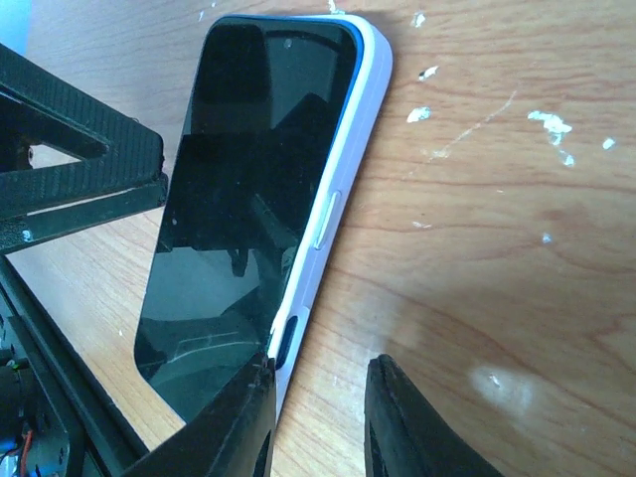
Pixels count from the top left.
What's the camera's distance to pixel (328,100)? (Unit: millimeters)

108 mm

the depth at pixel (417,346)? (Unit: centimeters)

10.4 cm

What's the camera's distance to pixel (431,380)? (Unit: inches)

4.0 in

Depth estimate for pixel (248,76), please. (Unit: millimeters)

129 mm

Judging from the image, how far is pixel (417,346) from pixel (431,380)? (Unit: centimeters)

0.9 cm

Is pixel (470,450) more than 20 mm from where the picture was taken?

yes

